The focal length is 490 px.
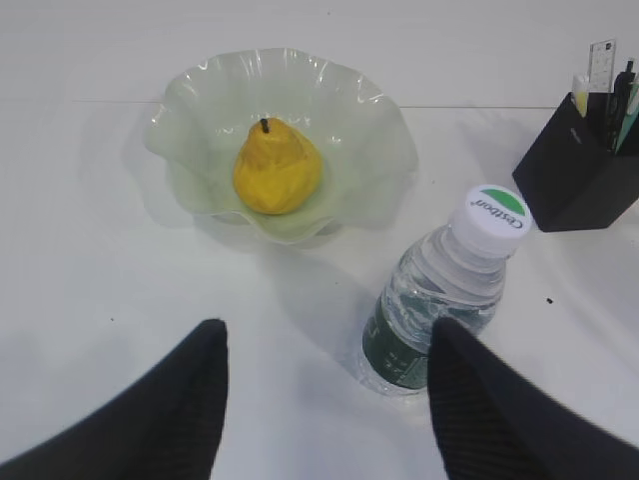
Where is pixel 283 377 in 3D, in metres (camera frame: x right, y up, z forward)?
(-0.025, -0.105, 0.338)

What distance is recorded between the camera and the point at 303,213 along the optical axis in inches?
16.36

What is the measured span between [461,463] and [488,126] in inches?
19.18

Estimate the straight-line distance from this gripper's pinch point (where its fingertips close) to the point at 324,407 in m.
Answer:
0.23

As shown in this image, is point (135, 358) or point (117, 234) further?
point (117, 234)

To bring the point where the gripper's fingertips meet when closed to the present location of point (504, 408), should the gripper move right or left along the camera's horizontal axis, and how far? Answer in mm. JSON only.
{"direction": "right", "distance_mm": 27}

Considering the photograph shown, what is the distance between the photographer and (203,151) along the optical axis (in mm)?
432

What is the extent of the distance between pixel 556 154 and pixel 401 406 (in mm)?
254

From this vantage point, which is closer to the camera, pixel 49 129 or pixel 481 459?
pixel 481 459

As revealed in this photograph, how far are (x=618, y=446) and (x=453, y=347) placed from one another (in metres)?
0.04

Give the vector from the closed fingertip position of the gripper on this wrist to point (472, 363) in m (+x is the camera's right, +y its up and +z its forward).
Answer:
(0.026, 0.009, -0.026)

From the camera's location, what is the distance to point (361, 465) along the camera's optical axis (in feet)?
1.02

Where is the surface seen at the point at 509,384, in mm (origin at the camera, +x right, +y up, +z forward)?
(33, -28, 87)

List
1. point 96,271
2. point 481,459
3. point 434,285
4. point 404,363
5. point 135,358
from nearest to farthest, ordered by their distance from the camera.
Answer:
point 481,459 < point 434,285 < point 404,363 < point 135,358 < point 96,271

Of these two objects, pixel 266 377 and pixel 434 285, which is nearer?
pixel 434 285

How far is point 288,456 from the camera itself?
309 mm

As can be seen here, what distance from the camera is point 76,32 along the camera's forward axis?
520 mm

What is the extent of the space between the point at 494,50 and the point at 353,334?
0.44 metres

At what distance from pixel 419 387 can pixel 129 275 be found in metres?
0.22

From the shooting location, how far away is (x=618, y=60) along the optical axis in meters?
0.65

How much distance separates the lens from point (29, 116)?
0.44 meters

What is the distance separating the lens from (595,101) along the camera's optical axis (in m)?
0.41

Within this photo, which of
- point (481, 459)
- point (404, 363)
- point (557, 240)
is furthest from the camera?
point (557, 240)

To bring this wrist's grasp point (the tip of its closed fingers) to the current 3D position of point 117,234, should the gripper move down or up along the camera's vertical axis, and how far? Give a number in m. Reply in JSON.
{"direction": "up", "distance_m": 0.027}

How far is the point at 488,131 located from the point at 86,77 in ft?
1.35

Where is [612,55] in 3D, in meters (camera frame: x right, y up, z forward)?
(0.240, 0.137, 0.406)

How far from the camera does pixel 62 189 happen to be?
1.317ft
